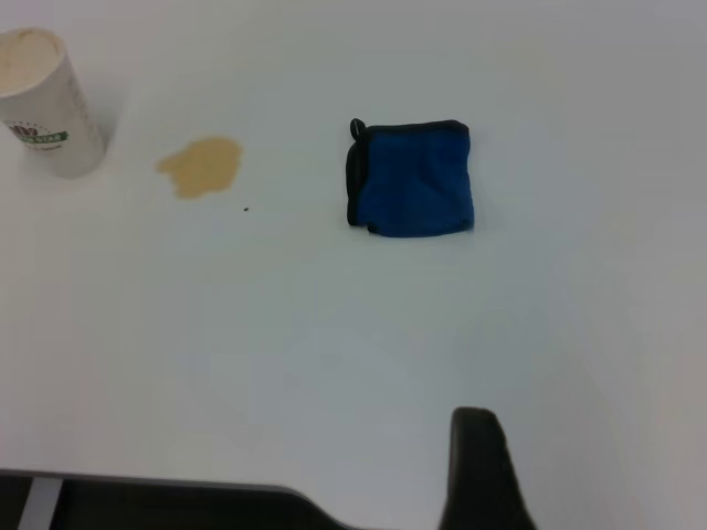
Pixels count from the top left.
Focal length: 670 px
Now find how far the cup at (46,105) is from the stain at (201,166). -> 14 cm
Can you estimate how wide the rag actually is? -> 11 cm
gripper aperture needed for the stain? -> 8 cm
